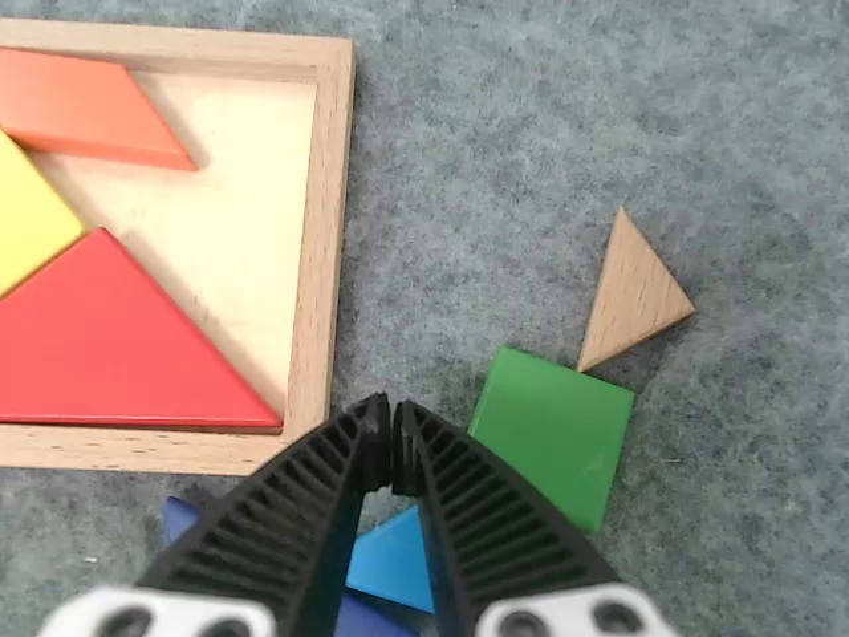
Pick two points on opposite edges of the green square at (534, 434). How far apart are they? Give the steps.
Real span ≈ 3.5 cm
Opposite edges: (475, 413), (616, 464)
Span in the image = √((616 − 475)² + (464 − 413)²) = 150 px
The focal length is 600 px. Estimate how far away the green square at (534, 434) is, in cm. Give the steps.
Depth = focal length × real span / span in the image = 600 × 3.5 / 150 = 14.0 cm
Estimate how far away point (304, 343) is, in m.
0.153
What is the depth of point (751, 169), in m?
0.176
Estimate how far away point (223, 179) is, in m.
0.170
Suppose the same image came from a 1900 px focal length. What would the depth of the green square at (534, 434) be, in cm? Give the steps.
Depth = focal length × real span / span in the image = 1900 × 3.5 / 150 = 44.3 cm
